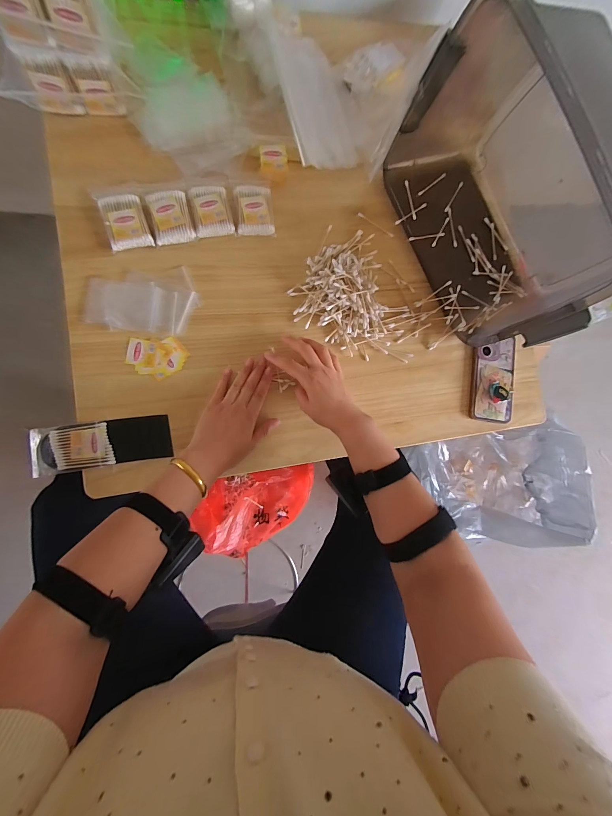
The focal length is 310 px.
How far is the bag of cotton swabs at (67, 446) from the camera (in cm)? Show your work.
Edges: (29, 455), (109, 440)
Real size across the view ≈ 11.2 cm
Size in the image = √((109 − 29)² + (455 − 440)²) = 81 px
Depth = focal length × real size ÷ size in the image = 310 × 11.2 ÷ 81 = 42.9 cm
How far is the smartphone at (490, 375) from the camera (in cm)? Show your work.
Edges: (498, 341), (492, 423)
Real size across the view ≈ 14.4 cm
Size in the image = √((498 − 492)² + (423 − 341)²) = 82 px
Depth = focal length × real size ÷ size in the image = 310 × 14.4 ÷ 82 = 54.4 cm
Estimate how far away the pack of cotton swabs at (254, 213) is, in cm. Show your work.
Edges: (253, 185), (253, 236)
Real size across the view ≈ 8.0 cm
Size in the image = 236 − 185 = 51 px
Depth = focal length × real size ÷ size in the image = 310 × 8.0 ÷ 51 = 48.6 cm
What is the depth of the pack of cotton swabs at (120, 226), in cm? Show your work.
Edges: (115, 194), (134, 249)
Real size across the view ≈ 8.6 cm
Size in the image = √((134 − 115)² + (249 − 194)²) = 58 px
Depth = focal length × real size ÷ size in the image = 310 × 8.6 ÷ 58 = 46.0 cm
